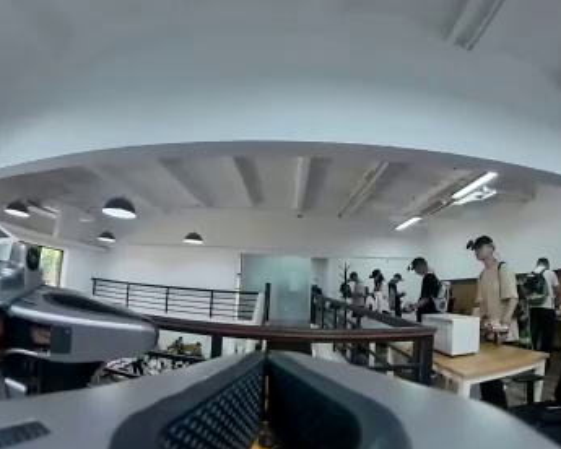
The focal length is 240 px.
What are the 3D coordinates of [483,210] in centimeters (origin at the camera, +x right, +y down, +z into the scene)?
(446.2, -31.8, 454.9)

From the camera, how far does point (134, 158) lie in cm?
168.8

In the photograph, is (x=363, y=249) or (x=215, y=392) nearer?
(x=215, y=392)

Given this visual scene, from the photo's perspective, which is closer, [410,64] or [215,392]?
[215,392]

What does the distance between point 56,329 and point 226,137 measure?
5.128ft

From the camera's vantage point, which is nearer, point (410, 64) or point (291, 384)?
point (291, 384)

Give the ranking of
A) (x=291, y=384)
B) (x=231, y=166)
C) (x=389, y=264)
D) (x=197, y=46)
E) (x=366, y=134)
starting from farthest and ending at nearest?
(x=389, y=264), (x=231, y=166), (x=197, y=46), (x=366, y=134), (x=291, y=384)

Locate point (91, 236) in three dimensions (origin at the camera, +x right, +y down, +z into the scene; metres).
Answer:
(-4.901, 0.302, 5.408)

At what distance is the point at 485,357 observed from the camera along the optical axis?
128.8 cm

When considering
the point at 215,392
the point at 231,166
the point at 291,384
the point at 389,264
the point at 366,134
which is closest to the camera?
the point at 215,392

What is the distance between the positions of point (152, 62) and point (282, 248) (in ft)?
16.488

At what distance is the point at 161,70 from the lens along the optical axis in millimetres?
1691

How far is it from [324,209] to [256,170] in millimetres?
2279

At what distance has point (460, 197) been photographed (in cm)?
394.3

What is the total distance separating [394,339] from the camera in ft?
4.187

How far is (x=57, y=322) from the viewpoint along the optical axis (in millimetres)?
109

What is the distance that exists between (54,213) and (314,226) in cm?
623.2

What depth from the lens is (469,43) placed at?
5.513 ft

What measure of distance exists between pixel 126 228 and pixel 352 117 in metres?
6.769

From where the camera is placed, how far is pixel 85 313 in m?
0.130

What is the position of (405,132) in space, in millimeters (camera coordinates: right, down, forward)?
(853, -625, 1525)

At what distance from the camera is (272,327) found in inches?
52.29

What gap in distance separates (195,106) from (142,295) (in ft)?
20.388
